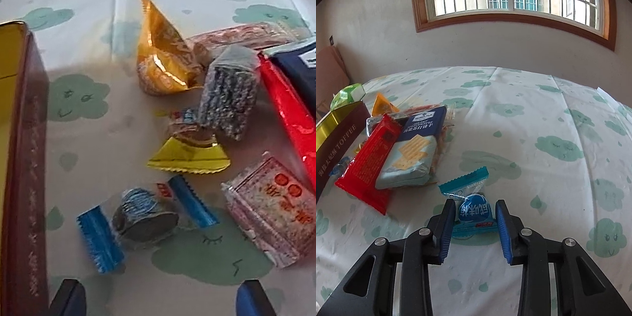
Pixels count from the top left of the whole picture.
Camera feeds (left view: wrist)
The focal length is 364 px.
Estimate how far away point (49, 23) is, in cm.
30.7
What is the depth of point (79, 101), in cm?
24.4
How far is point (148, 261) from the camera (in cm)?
18.1
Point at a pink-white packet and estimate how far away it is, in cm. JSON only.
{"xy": [274, 211], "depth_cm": 16.9}
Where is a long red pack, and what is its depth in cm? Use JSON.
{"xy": [313, 155], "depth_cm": 15.7}
